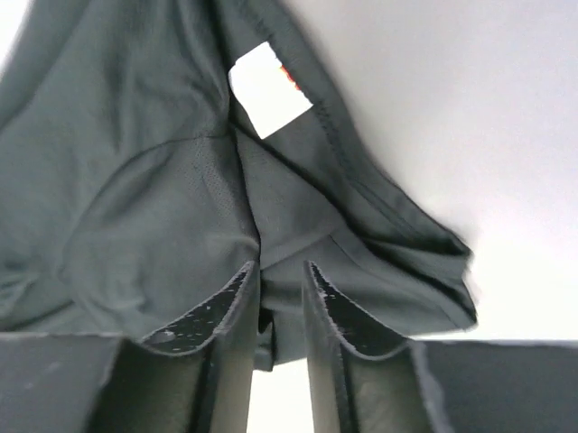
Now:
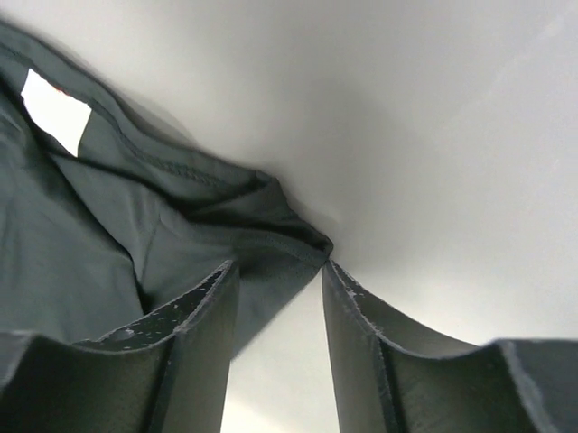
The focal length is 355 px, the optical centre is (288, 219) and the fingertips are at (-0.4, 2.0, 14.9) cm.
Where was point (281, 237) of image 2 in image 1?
[438, 292]
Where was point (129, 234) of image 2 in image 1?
[279, 228]
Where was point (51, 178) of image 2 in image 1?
[229, 152]
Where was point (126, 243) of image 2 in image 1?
[266, 232]
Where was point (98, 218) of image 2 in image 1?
[253, 206]
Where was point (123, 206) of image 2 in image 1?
[289, 203]
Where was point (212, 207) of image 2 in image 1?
[389, 244]
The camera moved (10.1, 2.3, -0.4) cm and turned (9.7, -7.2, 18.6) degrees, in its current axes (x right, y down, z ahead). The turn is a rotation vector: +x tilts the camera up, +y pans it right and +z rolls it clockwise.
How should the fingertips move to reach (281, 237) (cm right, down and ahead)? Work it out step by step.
In image 1: (438, 292)
Lens distortion: small
Corrected for the turn = (438, 292) rotated by (-9.7, 7.2, -18.6) degrees = (529, 297)
Shift in x = 529 - 281 = 248 px
Pixels from centre = 529 - 288 = 241 px
Depth = (focal length * move right - pixels from centre * move ahead) / shift = (355 * 10.1 - 241 * (-0.4)) / 248 = (3585.5 - (-96.4)) / 248 = 3681.9 / 248 = 14.8 cm
Right of the camera = (x - centre x) * depth / focal length = (281 - 288) * 14.8 / 355 = -0.3 cm
Down from the camera = (y - centre y) * depth / focal length = (237 - 219) * 14.8 / 355 = 0.8 cm
Offset = (right, down, depth) - fingertips = (-0.3, 0.8, 14.8) - (-0.4, 2.0, 14.9) = (0.1, -1.2, -0.1) cm
Would closing now pinch that exact spot? maybe
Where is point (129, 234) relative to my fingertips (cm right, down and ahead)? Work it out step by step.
In image 1: (279, 228)
Lens distortion: small
Corrected for the turn = (279, 228) rotated by (-9.7, 7.2, -18.6) degrees = (337, 283)
Shift in x = 337 - 129 = 208 px
Pixels from centre = 337 - 288 = 49 px
Depth = (focal length * move right - pixels from centre * move ahead) / shift = (355 * 10.1 - 49 * (-0.4)) / 208 = (3585.5 - (-19.6)) / 208 = 3605.1 / 208 = 17.3 cm
Right of the camera = (x - centre x) * depth / focal length = (129 - 288) * 17.3 / 355 = -7.7 cm
Down from the camera = (y - centre y) * depth / focal length = (234 - 219) * 17.3 / 355 = 0.7 cm
Offset = (right, down, depth) - fingertips = (-7.7, 0.7, 17.3) - (-0.4, 2.0, 14.9) = (-7.3, -1.3, 2.4) cm
Would closing now pinch that exact spot? no
